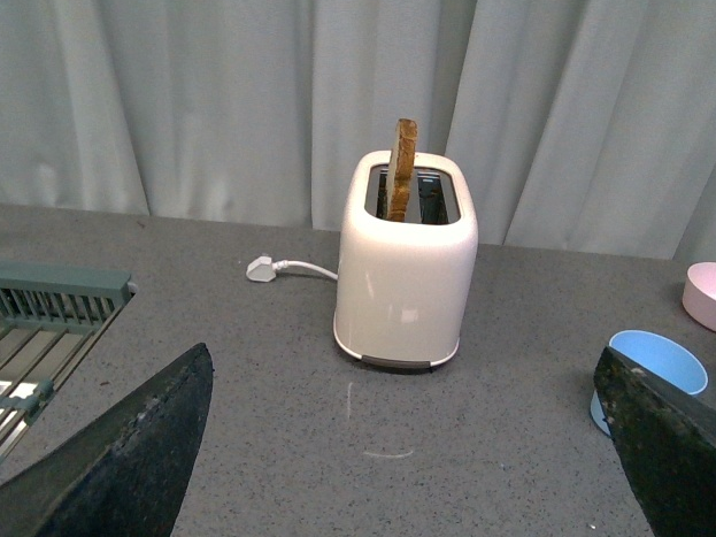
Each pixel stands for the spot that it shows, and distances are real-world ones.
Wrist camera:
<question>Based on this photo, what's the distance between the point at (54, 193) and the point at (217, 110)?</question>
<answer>Close to 334 mm.</answer>
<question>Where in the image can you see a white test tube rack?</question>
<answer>I can't answer that: there isn't a white test tube rack in the photo.</answer>
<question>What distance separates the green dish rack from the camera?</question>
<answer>595 mm, roughly.</answer>
